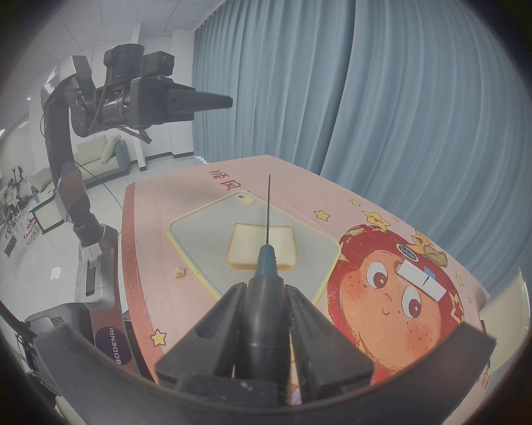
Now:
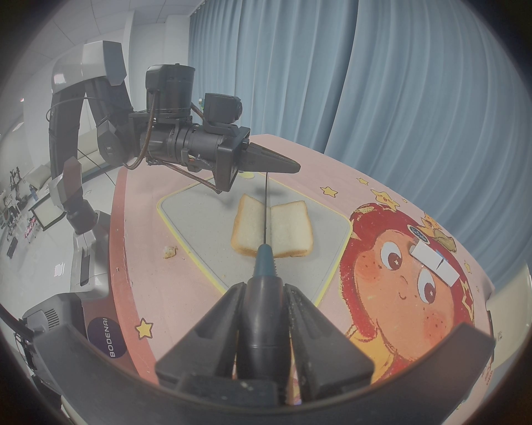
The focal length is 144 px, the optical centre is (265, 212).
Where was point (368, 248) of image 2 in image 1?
[355, 269]
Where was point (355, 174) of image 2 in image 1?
[348, 195]
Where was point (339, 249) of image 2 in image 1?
[327, 270]
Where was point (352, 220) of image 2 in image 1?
[341, 243]
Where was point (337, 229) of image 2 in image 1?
[327, 252]
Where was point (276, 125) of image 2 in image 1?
[276, 141]
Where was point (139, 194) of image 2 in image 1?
[147, 215]
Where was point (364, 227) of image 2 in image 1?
[353, 249]
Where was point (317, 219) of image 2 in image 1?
[309, 243]
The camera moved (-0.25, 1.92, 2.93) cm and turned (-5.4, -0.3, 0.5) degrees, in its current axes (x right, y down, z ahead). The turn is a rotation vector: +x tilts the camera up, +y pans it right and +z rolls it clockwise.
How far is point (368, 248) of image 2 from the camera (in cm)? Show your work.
Same point in image 1: (355, 269)
Lens distortion: too large to triangulate
Estimated depth ≈ 17.7 cm
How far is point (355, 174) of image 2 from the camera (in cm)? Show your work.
Same point in image 1: (348, 195)
Lens distortion: too large to triangulate
Estimated depth ≈ 37.6 cm
